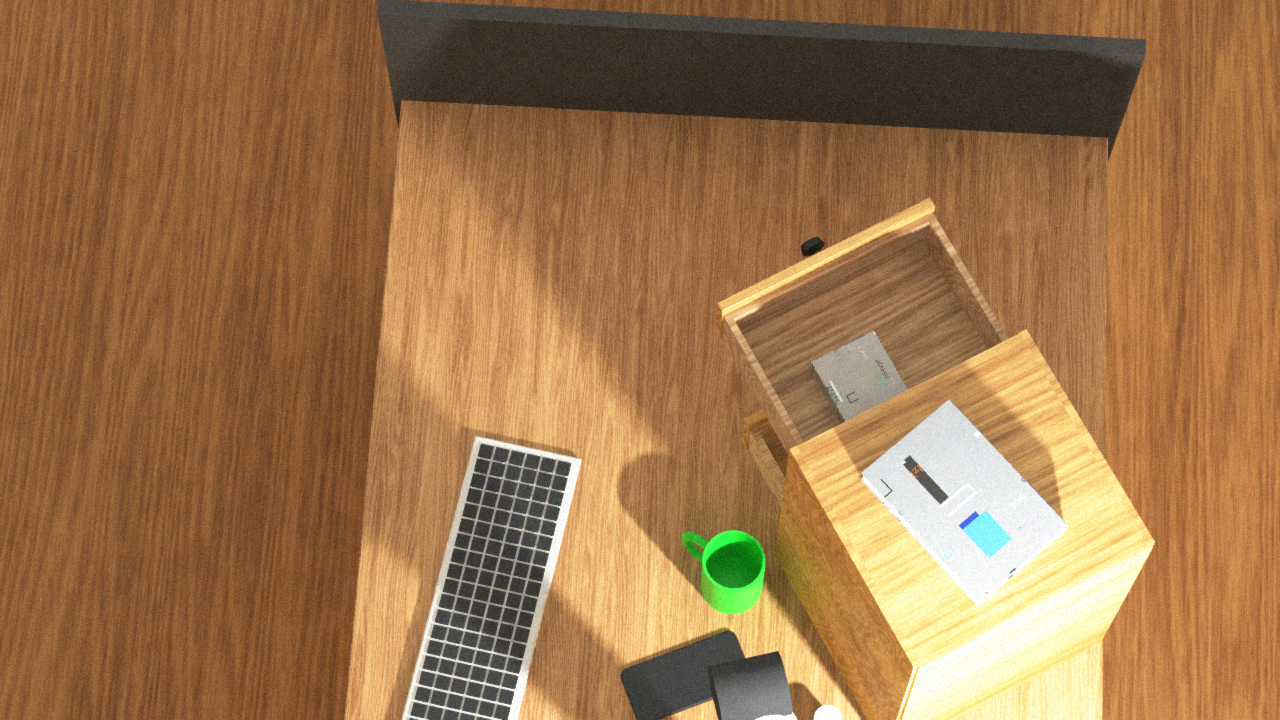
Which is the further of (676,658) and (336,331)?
(336,331)

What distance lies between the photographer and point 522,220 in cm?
386.6

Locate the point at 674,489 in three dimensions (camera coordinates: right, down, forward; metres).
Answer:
(0.041, 0.154, 3.750)

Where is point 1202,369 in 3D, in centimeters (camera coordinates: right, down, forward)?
(80.0, 1.4, 447.5)

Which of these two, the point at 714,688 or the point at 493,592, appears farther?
the point at 493,592

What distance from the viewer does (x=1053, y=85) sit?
3766mm

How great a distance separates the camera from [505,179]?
12.742ft

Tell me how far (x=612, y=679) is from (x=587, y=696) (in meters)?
0.04

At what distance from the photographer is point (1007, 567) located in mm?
3272

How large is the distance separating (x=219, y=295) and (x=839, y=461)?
1448 millimetres

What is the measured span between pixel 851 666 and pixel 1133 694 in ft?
2.80

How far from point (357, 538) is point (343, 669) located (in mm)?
188

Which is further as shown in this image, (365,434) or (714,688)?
(365,434)

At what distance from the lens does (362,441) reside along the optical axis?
4.44 metres

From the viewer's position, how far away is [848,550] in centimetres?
330.2

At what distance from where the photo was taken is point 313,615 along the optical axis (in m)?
4.36

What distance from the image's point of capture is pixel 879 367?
3444mm
